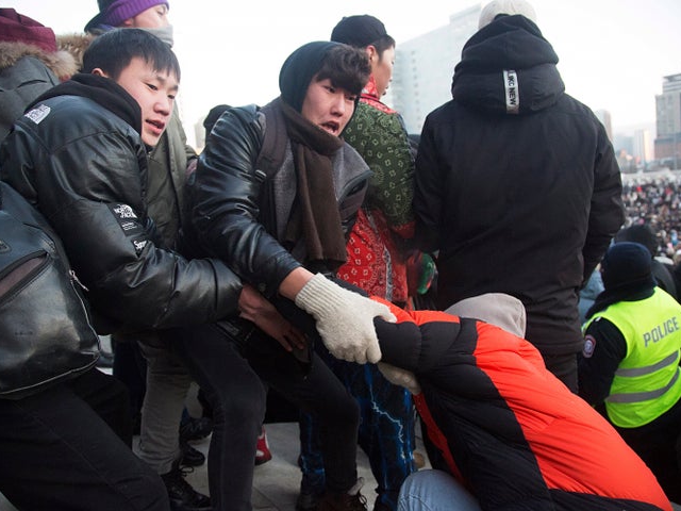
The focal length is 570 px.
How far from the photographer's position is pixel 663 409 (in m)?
3.63

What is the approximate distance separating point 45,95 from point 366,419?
6.02 ft

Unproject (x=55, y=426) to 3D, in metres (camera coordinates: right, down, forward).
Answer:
(-0.75, 0.45, 1.49)

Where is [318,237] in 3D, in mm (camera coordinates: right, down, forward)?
(-78, -63, 2042)

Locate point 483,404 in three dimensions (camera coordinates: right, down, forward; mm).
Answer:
(388, 403, 1553)

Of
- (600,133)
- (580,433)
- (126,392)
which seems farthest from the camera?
(600,133)

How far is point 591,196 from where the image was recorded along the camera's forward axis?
7.91 ft

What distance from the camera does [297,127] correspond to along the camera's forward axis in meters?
2.16

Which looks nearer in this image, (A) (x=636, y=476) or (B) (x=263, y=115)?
(A) (x=636, y=476)

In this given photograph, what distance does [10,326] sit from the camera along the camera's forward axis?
134cm

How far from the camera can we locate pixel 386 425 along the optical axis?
2.49 metres

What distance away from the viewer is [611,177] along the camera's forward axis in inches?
96.8

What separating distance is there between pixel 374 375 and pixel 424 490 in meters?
0.84

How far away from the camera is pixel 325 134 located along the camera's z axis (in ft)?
7.01

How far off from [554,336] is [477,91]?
1.05 metres

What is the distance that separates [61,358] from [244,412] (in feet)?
2.29

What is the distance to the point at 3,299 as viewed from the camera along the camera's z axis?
1.34m

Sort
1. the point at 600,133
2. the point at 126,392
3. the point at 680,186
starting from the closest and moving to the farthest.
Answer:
1. the point at 126,392
2. the point at 600,133
3. the point at 680,186

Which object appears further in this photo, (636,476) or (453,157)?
(453,157)

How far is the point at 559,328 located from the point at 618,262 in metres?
1.58

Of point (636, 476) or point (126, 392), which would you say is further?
point (126, 392)

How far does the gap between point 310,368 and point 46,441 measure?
95 cm

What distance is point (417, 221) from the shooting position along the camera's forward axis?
257cm
